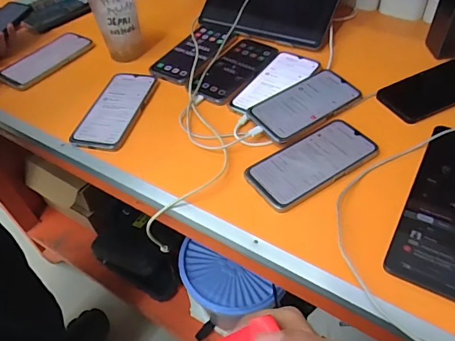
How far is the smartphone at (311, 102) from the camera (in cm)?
58.8
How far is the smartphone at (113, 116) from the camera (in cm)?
62.4
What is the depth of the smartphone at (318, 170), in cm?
51.8
